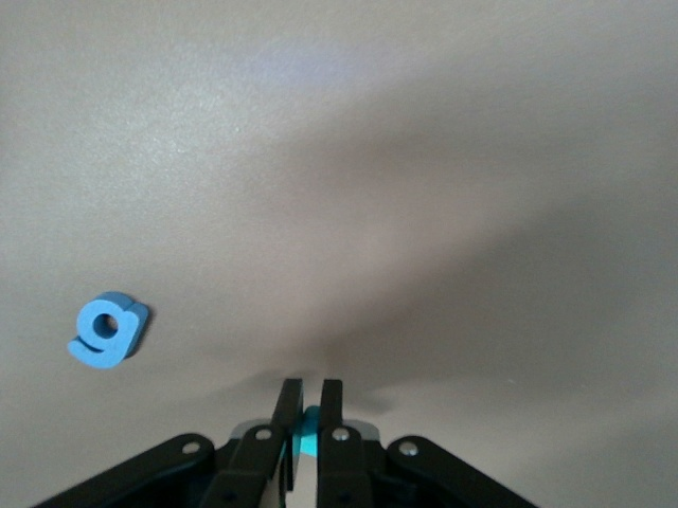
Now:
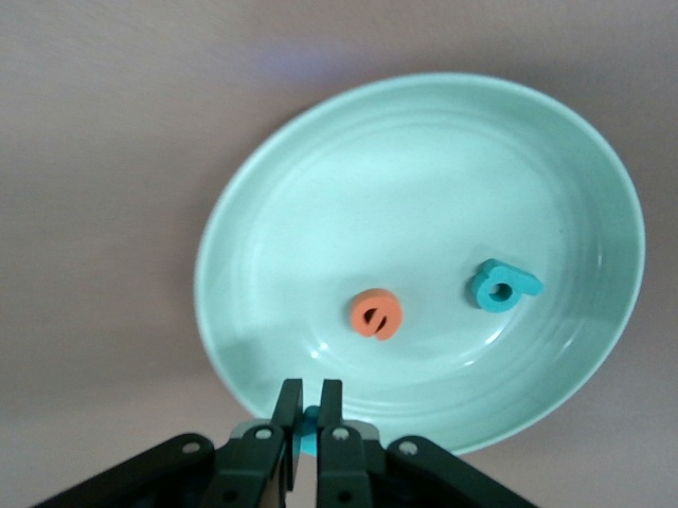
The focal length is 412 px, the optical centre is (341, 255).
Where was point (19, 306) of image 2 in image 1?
[537, 240]
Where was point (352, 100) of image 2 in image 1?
out of view
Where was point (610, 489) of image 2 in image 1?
out of view
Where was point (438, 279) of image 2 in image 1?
out of view
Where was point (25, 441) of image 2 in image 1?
[497, 447]
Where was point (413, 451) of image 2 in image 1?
on the gripper
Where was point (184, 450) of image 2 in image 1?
on the gripper
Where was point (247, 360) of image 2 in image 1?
out of view
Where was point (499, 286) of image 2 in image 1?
out of view
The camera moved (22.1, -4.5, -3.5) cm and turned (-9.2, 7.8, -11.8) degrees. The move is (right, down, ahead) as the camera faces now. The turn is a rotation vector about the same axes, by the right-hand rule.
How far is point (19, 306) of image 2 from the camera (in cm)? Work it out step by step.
Same point in image 1: (537, 240)
Lens distortion: small
Without the rotation = (537, 240) rotated by (9.2, -7.8, 11.8) degrees = (480, 209)
Shift in x = 480 - 19 = 461 px
Pixels from centre = 480 - 341 = 139 px
Depth = (focal length * move right - pixels from centre * move ahead) / shift = (412 * 22.1 - 139 * (-3.5)) / 461 = (9105.2 - (-486.5)) / 461 = 9591.7 / 461 = 20.8 cm
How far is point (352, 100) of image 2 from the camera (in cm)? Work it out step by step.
Same point in image 1: out of view, so can't triangulate
Depth by eye ≈ 14.6 cm
